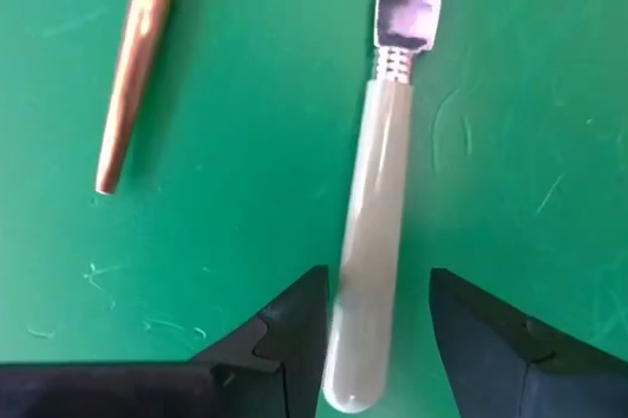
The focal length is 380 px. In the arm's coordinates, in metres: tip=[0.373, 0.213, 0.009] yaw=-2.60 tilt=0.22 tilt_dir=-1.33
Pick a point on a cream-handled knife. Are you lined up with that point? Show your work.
Cream-handled knife: at (371, 260)
Where the gripper would land: (380, 282)
Gap right in the image ≈ -0.003 m
Gap up in the image ≈ 0.007 m
Image right, in the arm's axes = (cos(yaw), sin(yaw)) = (cos(-2.60), sin(-2.60)) = (-0.857, -0.516)
Image up, in the arm's axes = (-sin(yaw), cos(yaw)) = (0.516, -0.857)
Move = gap right · image right + gap up · image up = -0.003 · (-0.857, -0.516) + 0.007 · (0.516, -0.857) = (0.006, -0.004) m
Target = tip + move = (0.373, 0.213) + (0.006, -0.004) = (0.379, 0.209) m
Length of the move = √(0.006² + (-0.004)²) = 0.007 m
Lined up (within 0.02 m)? 0.007 < 0.02, so yes
